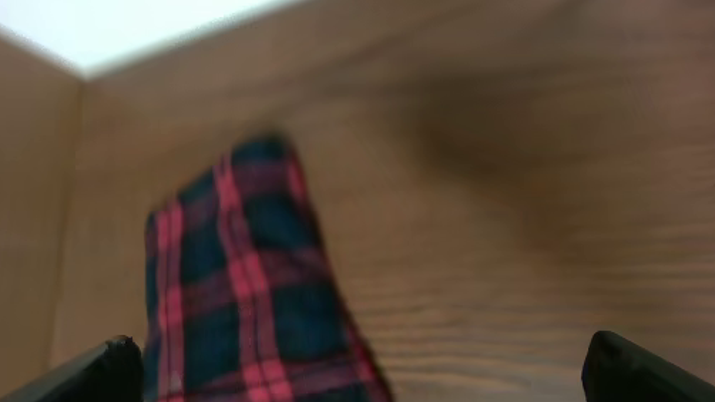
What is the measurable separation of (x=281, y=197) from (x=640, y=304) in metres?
0.257

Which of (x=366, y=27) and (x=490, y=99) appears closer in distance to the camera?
(x=490, y=99)

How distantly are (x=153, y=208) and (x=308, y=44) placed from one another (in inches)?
8.57

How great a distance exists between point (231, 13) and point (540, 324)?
396mm

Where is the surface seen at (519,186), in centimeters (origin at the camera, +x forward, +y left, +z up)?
(32.5, -11.3, 1.1)

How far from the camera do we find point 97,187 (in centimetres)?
49.4

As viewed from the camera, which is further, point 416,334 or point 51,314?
point 51,314

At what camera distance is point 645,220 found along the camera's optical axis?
290mm

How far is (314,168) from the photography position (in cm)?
39.3

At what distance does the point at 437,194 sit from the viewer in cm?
34.6

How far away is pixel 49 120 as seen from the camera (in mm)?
508

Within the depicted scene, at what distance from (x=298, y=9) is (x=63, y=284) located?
37.5 cm

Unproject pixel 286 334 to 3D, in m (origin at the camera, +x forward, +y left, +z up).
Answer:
(0.320, 0.049, -0.092)

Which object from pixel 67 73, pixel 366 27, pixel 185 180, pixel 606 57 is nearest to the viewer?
pixel 606 57

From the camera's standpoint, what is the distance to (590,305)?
291 mm

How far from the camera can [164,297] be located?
0.371m

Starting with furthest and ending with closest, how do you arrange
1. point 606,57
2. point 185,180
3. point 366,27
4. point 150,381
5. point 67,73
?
point 67,73, point 185,180, point 366,27, point 150,381, point 606,57

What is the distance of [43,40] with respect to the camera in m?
0.489

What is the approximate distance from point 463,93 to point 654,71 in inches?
4.98

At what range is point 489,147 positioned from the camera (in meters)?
0.339

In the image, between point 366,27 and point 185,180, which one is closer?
point 366,27

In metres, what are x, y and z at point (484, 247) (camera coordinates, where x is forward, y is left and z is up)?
(0.325, -0.089, -0.032)

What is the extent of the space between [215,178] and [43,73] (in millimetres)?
287
